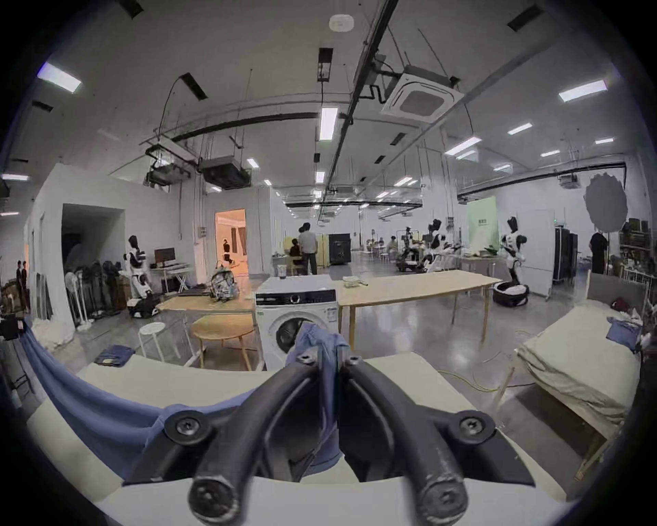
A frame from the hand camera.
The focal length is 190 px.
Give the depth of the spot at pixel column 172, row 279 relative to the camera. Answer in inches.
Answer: 170.5 in
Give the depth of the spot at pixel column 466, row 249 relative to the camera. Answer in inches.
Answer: 165.1 in
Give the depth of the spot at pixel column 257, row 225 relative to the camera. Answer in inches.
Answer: 235.8 in
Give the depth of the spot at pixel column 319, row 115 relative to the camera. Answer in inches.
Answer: 113.9 in
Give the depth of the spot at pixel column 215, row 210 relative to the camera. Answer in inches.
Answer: 226.5 in
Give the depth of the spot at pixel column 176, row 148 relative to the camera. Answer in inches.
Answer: 112.4 in
